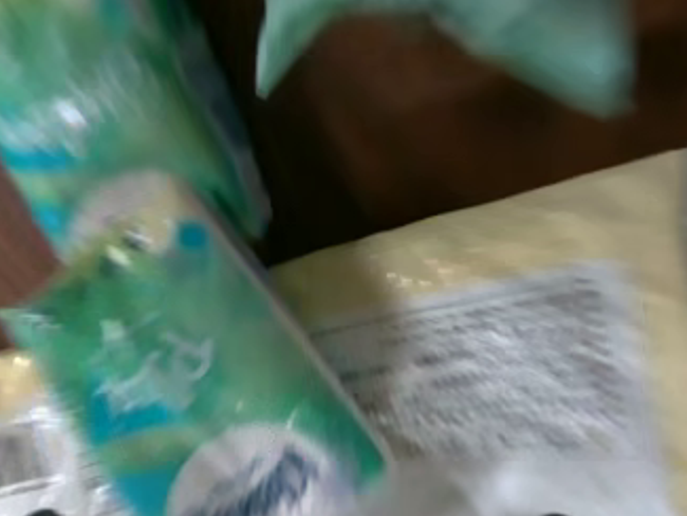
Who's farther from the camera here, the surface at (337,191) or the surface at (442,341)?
The surface at (337,191).
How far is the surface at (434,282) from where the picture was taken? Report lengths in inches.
5.8 inches.
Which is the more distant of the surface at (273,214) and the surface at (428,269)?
The surface at (273,214).
